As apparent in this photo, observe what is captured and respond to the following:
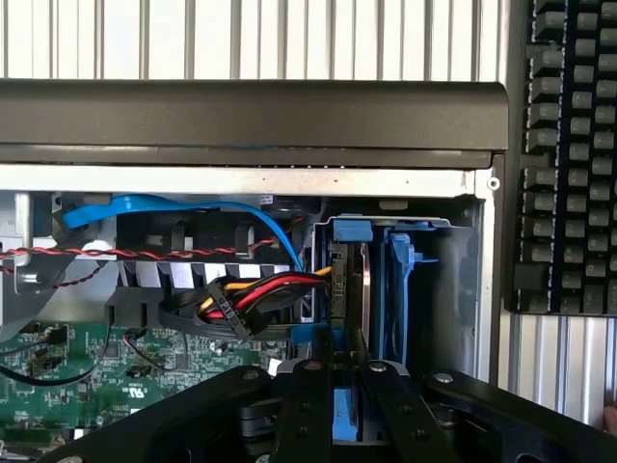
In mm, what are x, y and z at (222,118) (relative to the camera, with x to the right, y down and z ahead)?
(-34, -46, 149)

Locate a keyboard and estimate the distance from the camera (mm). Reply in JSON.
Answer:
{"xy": [569, 153], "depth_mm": 282}

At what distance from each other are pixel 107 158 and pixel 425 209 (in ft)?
0.443

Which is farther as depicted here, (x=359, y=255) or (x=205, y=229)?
(x=205, y=229)

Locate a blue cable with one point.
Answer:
[192, 207]

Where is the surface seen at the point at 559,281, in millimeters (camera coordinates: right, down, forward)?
(193, 35, 288)

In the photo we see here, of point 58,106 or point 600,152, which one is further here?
point 600,152

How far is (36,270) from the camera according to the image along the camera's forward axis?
0.168 metres

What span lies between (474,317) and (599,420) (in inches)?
10.76

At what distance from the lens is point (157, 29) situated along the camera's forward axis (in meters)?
0.332

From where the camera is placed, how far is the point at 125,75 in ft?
1.087

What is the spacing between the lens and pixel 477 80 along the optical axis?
0.326m

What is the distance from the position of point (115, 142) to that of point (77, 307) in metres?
0.233

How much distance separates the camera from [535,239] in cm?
28.9

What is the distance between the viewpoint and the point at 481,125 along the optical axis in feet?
0.481

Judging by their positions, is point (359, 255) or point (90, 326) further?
point (90, 326)

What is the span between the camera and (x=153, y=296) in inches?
9.11

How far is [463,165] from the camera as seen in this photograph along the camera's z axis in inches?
5.82

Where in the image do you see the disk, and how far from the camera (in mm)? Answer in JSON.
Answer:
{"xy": [364, 289], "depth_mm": 173}
